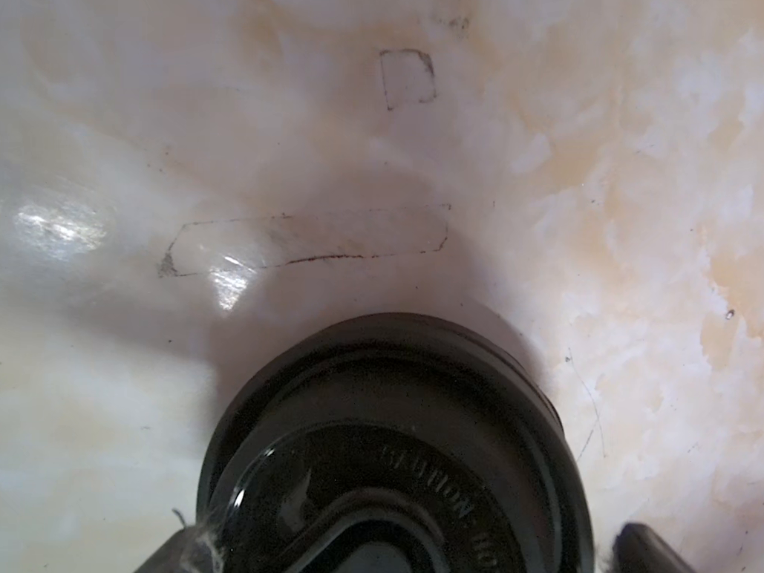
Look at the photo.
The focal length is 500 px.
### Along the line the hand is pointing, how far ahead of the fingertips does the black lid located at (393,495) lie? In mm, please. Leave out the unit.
5

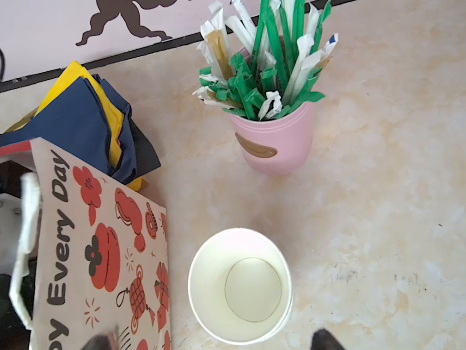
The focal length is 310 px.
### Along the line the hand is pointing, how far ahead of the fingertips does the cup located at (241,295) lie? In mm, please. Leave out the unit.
183

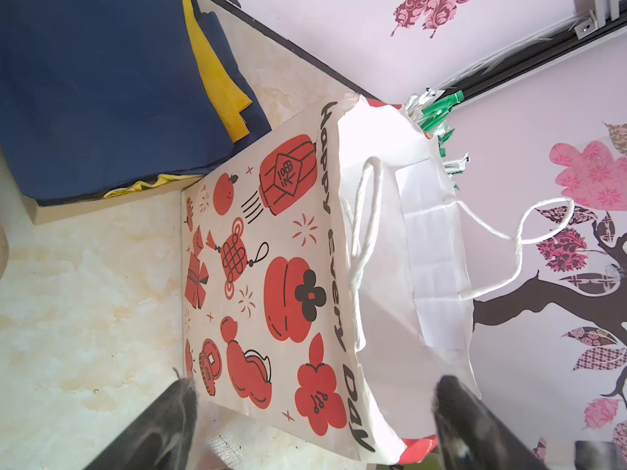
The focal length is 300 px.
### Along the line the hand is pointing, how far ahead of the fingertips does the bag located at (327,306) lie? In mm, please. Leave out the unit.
78

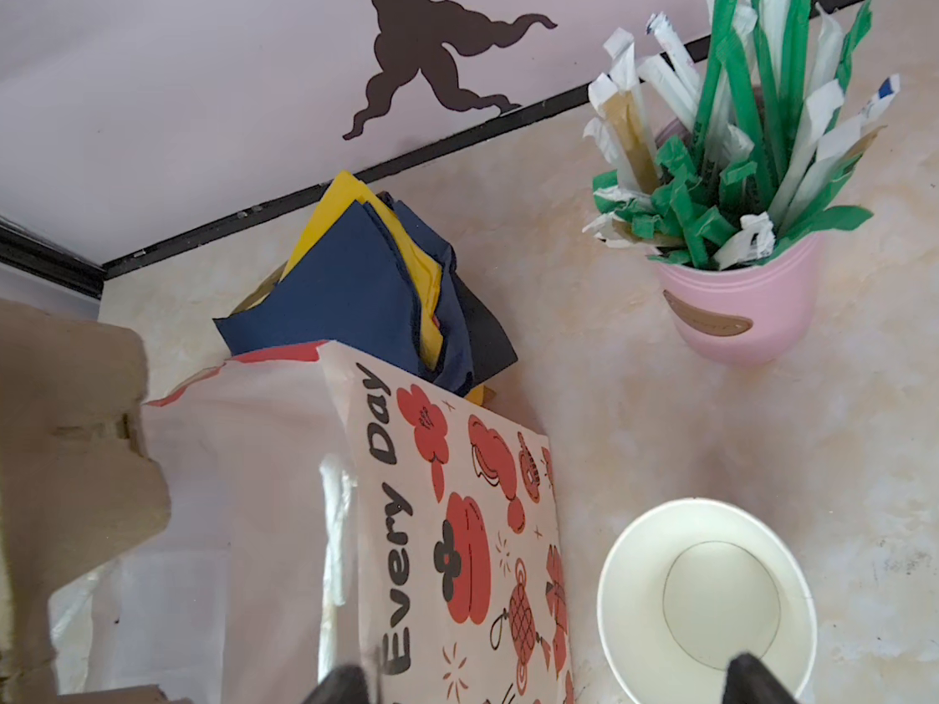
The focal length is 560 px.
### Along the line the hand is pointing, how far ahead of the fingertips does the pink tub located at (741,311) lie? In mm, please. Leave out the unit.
243

